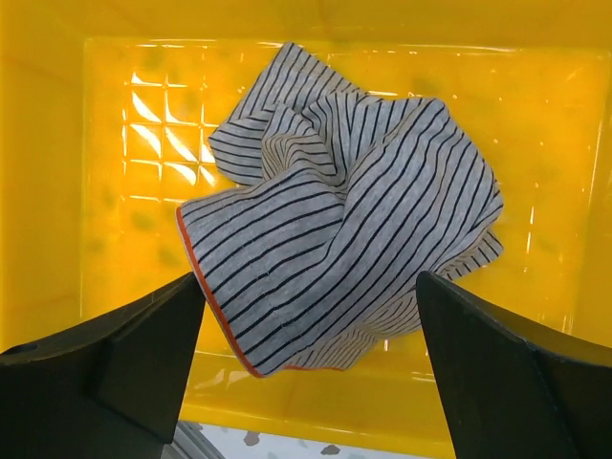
(1) What's the straight distance from the striped underwear located at x=335, y=219 over to the spot at x=176, y=321?
Solution: The distance separating the striped underwear located at x=335, y=219 and the spot at x=176, y=321 is roughly 7.3 centimetres.
(2) How far does the camera sit from the spot at x=399, y=118?
Solution: From the viewpoint of this photo, the spot at x=399, y=118 is 20.2 centimetres away.
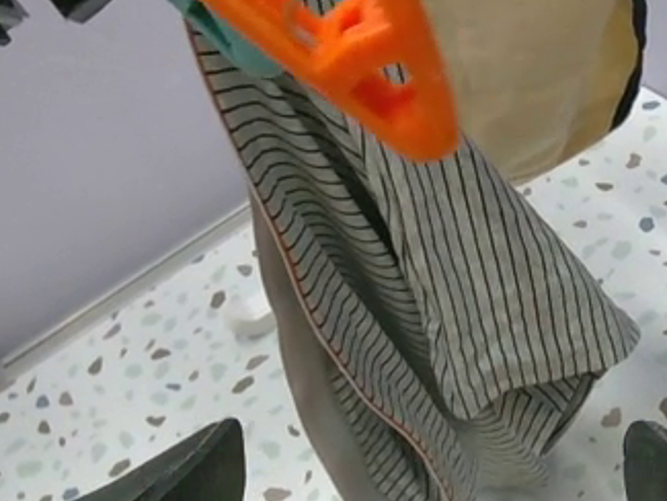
(3) What's the straight distance from the spot at x=559, y=460 over to the striped underwear located at x=425, y=311?
Solution: The distance separating the spot at x=559, y=460 and the striped underwear located at x=425, y=311 is roughly 24.2 centimetres.
(4) How far does the camera sit from the striped underwear located at x=425, y=311?
Solution: From the viewpoint of this photo, the striped underwear located at x=425, y=311 is 32.7 centimetres away.
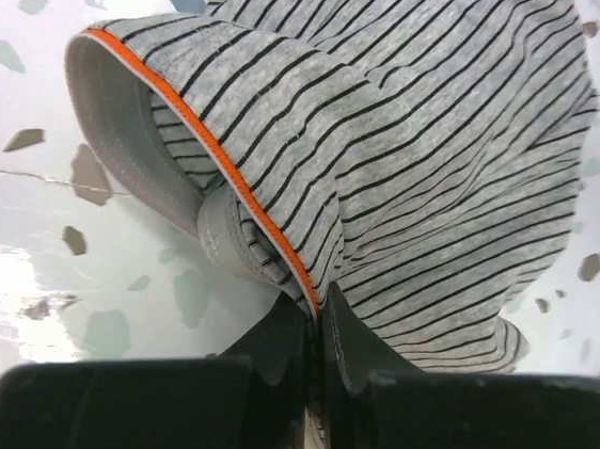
(5) What's the straight distance from the grey striped underwear located at x=427, y=158 over to the spot at x=169, y=147?
Solution: The distance separating the grey striped underwear located at x=427, y=158 and the spot at x=169, y=147 is roughly 8.7 centimetres.
(6) How far does the camera sit from the grey striped underwear located at x=427, y=158?
Solution: From the viewpoint of this photo, the grey striped underwear located at x=427, y=158 is 14.1 centimetres away.
